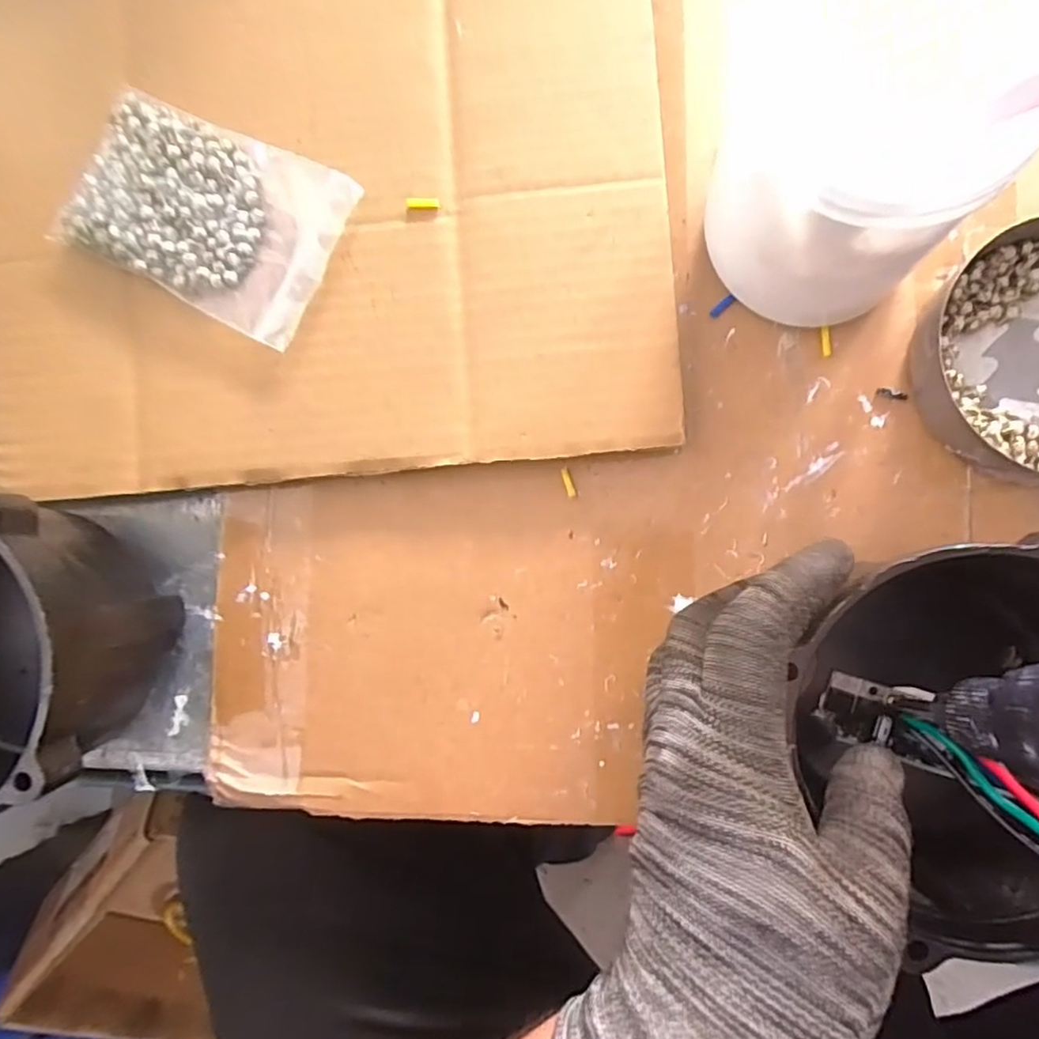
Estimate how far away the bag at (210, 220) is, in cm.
27.6
